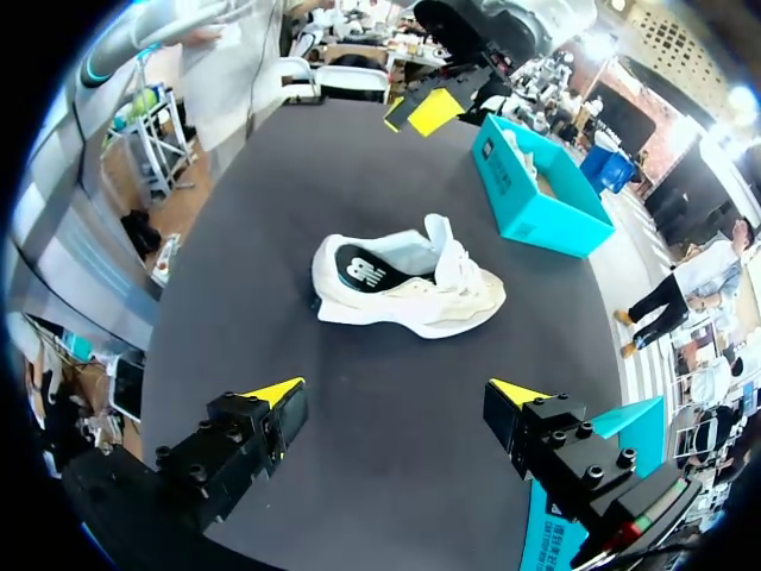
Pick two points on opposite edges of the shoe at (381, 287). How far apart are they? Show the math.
True size ~ 21.6 cm
Endpoints: (319, 300), (478, 267)
Apparent size = sqrt((478 - 319)**2 + (300 - 267)**2) = 162 px
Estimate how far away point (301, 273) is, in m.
0.370
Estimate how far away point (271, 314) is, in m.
0.332
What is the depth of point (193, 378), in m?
0.258
